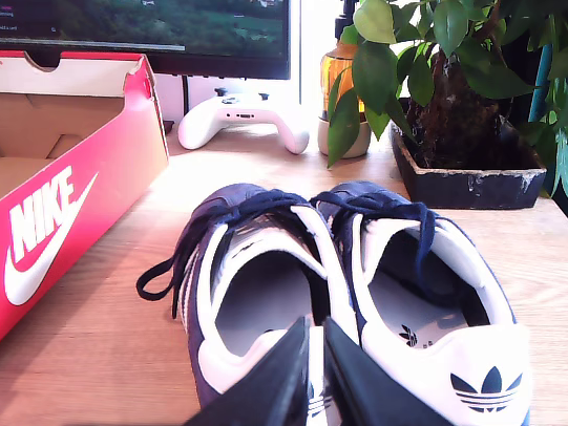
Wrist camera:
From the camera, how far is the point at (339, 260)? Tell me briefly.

Its depth is about 251 mm.

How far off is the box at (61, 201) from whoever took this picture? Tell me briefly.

The box at (61, 201) sits about 334 mm away.

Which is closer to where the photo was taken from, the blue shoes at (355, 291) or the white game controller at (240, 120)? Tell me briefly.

The blue shoes is in front.

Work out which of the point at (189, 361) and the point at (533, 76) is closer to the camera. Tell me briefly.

That would be the point at (189, 361).

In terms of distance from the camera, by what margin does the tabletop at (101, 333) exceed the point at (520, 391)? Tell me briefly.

Around 148 mm, I think.

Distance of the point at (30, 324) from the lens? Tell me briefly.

The point at (30, 324) sits about 328 mm away.

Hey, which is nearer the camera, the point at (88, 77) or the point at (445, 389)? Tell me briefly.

Should be the point at (445, 389).

